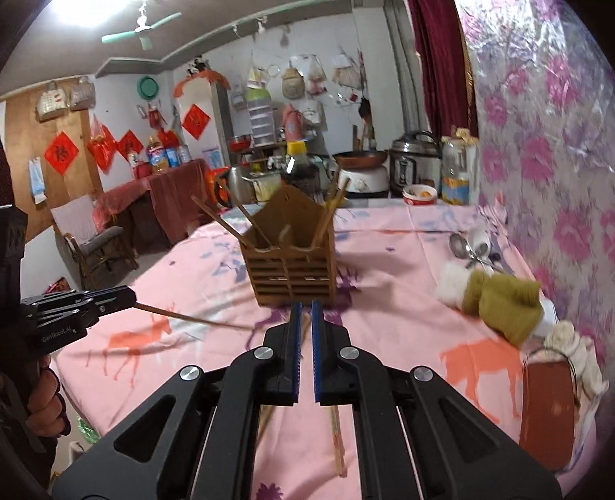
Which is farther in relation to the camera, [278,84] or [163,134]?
[163,134]

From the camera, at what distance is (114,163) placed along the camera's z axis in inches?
73.60

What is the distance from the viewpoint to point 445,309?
12.23 inches

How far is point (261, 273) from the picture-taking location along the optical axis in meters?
0.388

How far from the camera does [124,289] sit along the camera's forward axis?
0.534 feet

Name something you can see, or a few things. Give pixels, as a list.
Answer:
- brown case (545,407)

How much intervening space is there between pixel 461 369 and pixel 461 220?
48.5cm

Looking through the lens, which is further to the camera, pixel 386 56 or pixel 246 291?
pixel 386 56

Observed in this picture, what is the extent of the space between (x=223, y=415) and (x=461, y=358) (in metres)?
0.314

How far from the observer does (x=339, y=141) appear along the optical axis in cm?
236.1

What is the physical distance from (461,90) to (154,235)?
2.845m

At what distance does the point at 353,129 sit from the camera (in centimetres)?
225.8

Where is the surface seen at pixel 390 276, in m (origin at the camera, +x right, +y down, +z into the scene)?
(0.156, 0.056, 0.427)

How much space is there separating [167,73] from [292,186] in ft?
11.487

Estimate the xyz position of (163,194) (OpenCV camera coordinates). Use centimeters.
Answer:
(-116.1, -42.3, 161.9)

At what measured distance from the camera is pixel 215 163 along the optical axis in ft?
7.890

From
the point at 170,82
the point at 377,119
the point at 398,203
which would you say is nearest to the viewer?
the point at 398,203

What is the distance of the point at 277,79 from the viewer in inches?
83.75
